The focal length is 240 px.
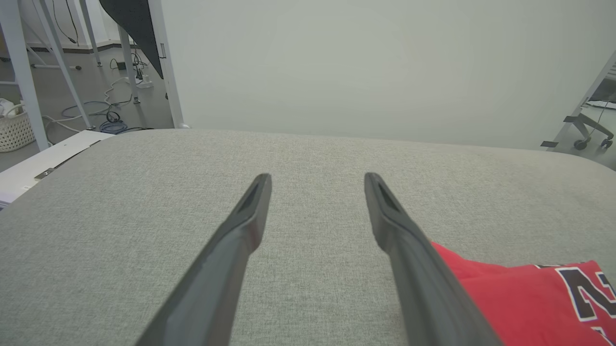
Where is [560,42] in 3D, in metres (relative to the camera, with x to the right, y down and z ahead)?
(0.657, -0.317, 0.564)

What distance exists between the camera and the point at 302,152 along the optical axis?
37.5 cm

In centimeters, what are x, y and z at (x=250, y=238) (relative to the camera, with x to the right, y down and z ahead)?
(-1.9, 2.5, 8.0)

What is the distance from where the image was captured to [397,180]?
0.327 metres

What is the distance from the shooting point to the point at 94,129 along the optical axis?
43.36 inches

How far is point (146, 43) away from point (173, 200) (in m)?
1.192

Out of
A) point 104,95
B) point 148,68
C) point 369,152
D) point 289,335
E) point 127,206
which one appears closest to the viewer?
point 289,335

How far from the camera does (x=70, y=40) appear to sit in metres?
2.089

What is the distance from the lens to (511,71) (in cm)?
60.8

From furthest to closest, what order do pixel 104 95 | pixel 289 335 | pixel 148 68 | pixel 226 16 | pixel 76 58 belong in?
pixel 76 58, pixel 148 68, pixel 104 95, pixel 226 16, pixel 289 335

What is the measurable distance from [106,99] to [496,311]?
193.5 centimetres

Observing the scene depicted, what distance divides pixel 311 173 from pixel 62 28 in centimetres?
309.0

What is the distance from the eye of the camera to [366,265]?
217 mm

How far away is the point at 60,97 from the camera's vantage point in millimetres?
1395

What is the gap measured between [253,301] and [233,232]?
14.2cm

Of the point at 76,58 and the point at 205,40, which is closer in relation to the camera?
the point at 205,40

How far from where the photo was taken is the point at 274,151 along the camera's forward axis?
1.217ft

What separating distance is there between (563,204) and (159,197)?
0.543m

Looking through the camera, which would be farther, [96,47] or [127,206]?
[96,47]

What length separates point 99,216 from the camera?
24.2cm

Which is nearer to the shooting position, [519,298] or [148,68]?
[519,298]

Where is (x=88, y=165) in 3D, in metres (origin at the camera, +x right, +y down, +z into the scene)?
(-0.313, 0.001, 0.325)
